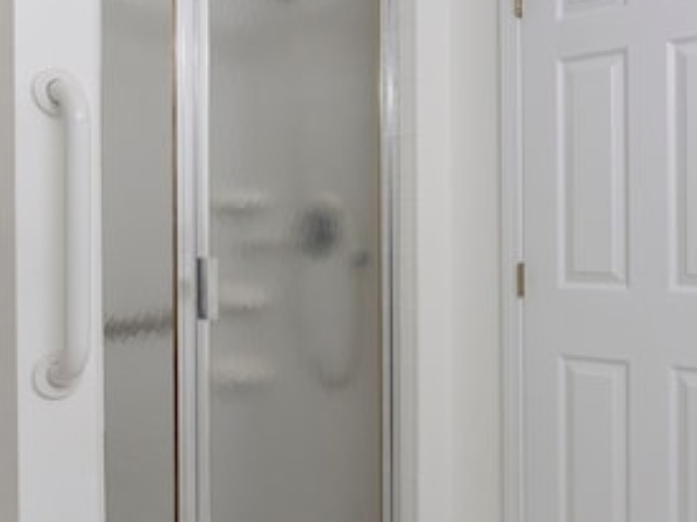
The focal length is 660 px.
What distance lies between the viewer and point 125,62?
4.29 feet

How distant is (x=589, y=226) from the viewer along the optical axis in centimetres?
155

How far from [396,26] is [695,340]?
115 centimetres

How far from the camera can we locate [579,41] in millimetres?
1548

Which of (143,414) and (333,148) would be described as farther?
(333,148)

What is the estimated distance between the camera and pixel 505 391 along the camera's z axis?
1.72 meters

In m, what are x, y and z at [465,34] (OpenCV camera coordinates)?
(0.33, -0.63, 1.81)

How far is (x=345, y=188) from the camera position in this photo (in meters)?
1.73

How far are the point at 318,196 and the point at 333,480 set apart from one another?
712 mm

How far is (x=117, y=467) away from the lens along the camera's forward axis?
1325mm

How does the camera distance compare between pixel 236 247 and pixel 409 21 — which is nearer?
pixel 236 247

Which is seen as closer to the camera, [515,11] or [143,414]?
[143,414]

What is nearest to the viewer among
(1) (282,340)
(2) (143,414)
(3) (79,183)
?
(3) (79,183)

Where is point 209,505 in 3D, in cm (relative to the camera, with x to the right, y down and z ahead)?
(-26, 50, 146)

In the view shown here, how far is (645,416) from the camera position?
58.0 inches

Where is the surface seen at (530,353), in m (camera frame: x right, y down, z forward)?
(0.49, 0.24, 1.69)

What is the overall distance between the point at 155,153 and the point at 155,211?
110mm

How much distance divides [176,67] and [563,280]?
998mm

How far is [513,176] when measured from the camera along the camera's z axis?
169 centimetres

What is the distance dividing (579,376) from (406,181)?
70 cm

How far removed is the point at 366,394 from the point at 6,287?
0.94 m

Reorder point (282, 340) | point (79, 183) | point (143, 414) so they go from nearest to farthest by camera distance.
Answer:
point (79, 183) < point (143, 414) < point (282, 340)

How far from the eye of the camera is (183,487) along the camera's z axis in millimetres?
1412
